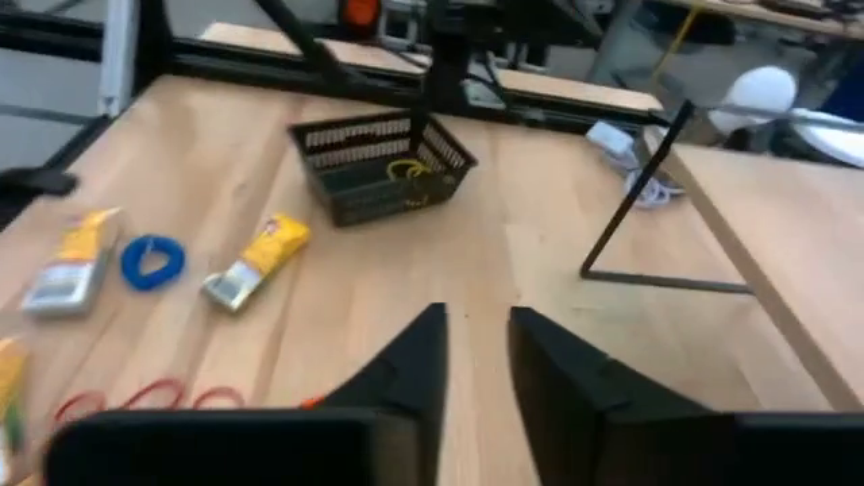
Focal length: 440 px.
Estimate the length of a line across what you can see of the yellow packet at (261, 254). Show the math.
Physical size ~ 8.8 cm
Edges: (216, 300), (294, 222)
Size in pixels = sqrt((294 - 216)**2 + (300 - 222)**2) = 110 px
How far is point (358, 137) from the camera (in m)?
0.46
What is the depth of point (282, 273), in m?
0.35
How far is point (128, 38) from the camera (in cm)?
46.7
